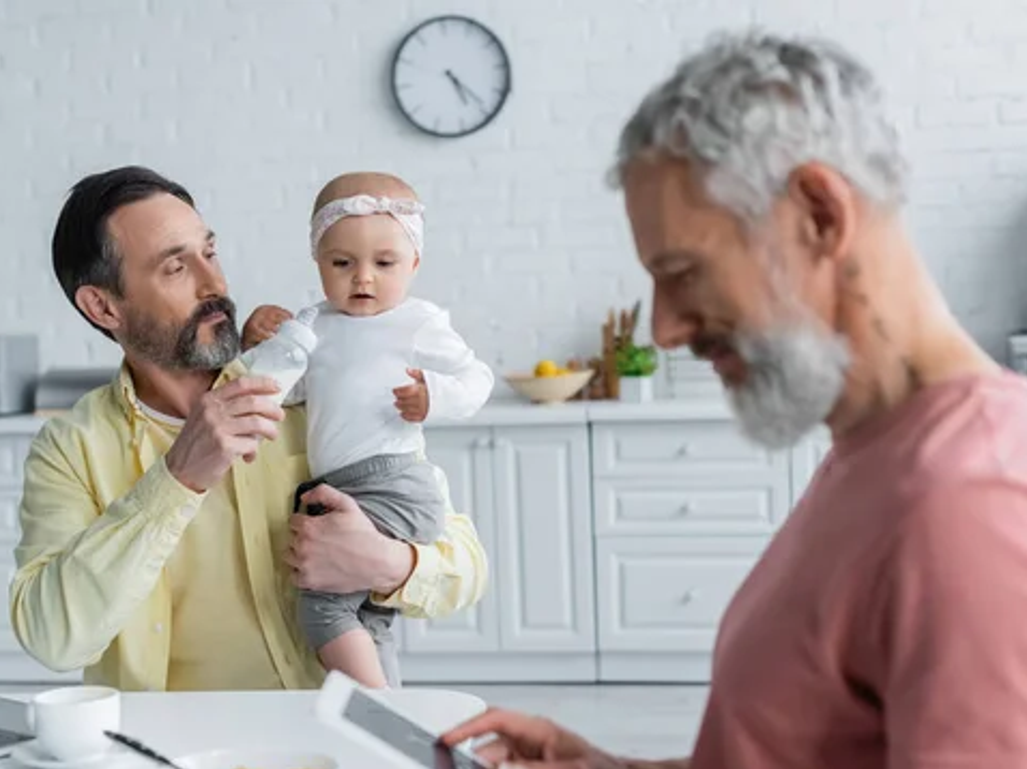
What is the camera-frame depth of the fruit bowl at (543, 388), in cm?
453.5
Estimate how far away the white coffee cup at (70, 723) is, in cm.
157.3
